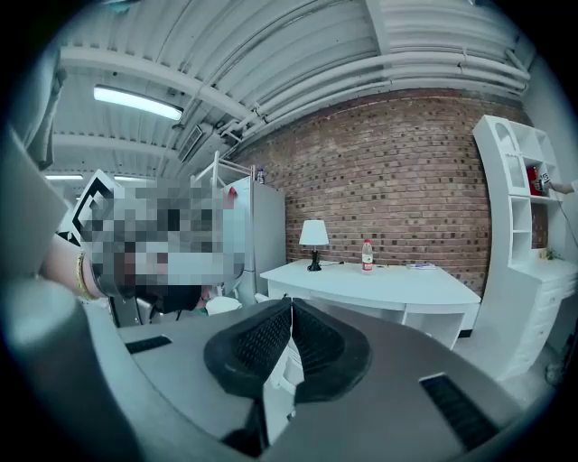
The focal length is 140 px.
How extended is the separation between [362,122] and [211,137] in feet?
7.14

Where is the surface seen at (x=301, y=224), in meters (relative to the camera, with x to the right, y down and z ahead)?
(0.104, -0.092, 1.539)

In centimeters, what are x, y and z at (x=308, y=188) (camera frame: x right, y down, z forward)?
(18.3, -49.5, 147.1)

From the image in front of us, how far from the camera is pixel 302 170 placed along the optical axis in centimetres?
150.7

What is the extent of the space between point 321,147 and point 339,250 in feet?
3.75

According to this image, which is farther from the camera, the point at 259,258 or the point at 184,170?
the point at 184,170

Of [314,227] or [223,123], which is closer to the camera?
[314,227]

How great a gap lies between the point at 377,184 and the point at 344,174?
33.7 centimetres

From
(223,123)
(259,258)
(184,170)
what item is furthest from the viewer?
(184,170)

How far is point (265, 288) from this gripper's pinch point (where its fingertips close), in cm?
129.9

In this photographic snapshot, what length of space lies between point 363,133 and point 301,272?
1.45 metres

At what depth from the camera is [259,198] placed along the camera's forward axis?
1223 mm

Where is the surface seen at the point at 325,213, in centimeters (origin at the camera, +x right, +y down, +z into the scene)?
(34.6, -19.6, 137.3)

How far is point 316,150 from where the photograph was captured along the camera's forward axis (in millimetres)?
1397

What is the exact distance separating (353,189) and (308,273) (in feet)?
2.93

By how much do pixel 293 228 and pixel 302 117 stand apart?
148.0cm

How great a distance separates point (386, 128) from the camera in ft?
3.19

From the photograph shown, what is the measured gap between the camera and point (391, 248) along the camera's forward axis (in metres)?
1.04

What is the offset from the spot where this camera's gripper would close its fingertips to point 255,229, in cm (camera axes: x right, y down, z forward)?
(-31.8, -7.7, 106.7)

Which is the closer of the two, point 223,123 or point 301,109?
point 301,109

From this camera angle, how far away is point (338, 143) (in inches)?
49.40

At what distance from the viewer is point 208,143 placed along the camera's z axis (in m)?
1.90

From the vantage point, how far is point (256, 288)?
46.28 inches

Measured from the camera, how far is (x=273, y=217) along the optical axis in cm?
139.3

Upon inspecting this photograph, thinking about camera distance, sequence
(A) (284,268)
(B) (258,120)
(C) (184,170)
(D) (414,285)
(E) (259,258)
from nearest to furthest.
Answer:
1. (D) (414,285)
2. (A) (284,268)
3. (E) (259,258)
4. (B) (258,120)
5. (C) (184,170)

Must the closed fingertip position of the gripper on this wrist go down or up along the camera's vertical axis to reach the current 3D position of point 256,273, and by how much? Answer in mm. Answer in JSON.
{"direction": "down", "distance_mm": 324}

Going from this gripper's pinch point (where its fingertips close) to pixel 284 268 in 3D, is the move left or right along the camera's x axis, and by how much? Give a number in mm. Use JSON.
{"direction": "left", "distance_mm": 49}
